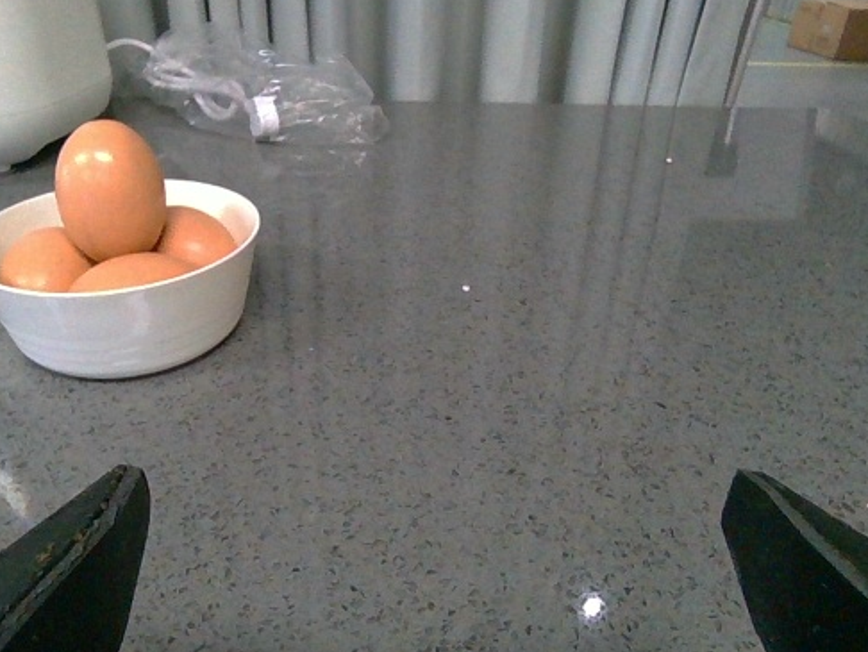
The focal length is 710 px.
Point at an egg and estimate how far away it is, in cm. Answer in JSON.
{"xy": [109, 177], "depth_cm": 27.7}
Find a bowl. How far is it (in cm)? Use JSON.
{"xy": [134, 331], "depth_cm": 26.3}
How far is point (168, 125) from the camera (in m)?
0.611
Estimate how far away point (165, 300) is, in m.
0.260
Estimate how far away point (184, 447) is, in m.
0.252
